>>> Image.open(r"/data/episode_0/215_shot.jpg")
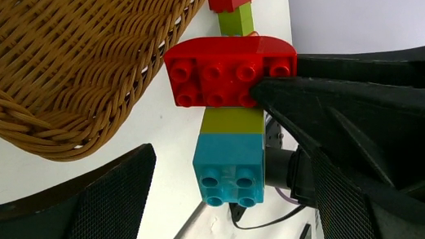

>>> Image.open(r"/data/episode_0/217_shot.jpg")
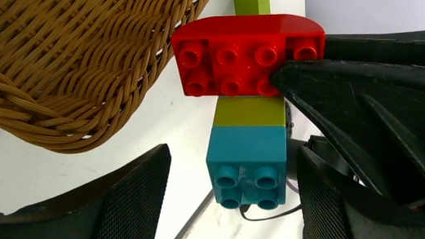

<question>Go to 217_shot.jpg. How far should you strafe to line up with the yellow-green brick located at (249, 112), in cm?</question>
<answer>0.8 to the right</answer>
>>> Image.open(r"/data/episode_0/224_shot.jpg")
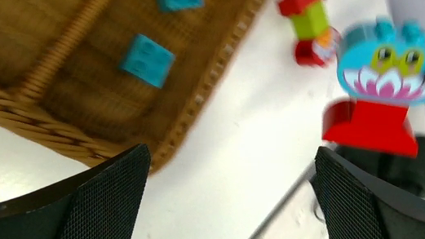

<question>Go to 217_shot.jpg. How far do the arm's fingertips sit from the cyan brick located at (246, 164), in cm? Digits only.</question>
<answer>2.9</answer>
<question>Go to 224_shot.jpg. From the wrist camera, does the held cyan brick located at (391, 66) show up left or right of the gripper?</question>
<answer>right</answer>
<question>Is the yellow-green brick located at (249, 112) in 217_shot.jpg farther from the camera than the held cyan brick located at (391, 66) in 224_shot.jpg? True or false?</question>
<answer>False.</answer>
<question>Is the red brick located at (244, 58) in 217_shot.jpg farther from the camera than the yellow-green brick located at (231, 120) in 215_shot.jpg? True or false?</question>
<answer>False.</answer>
